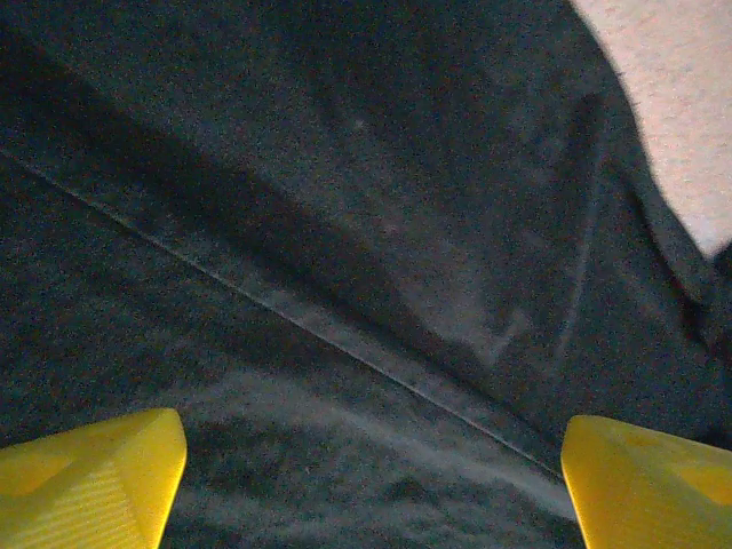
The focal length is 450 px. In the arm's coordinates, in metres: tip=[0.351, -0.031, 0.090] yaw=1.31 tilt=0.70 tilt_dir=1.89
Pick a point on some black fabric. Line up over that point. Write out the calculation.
Black fabric: pixel (426, 170)
Spot straight below the gripper: (246, 349)
Error right in the image ≈ 0.081 m
Error up in the image ≈ 0.066 m
Image right, in the arm's axes = (cos(yaw), sin(yaw)) = (cos(1.31), sin(1.31)) = (0.258, 0.966)
Image up, in the arm's axes = (-sin(yaw), cos(yaw)) = (-0.966, 0.258)
Move = error right × image right + error up × image up = 0.081 × (0.258, 0.966) + 0.066 × (-0.966, 0.258) = (-0.043, 0.095) m
New position = tip + move = (0.351, -0.031) + (-0.043, 0.095) = (0.308, 0.064) m
Distance to move = √((-0.043)² + 0.095²) = 0.104 m
Lined up to begin with (within 0.02 m)? 0.104 ≥ 0.02, so no
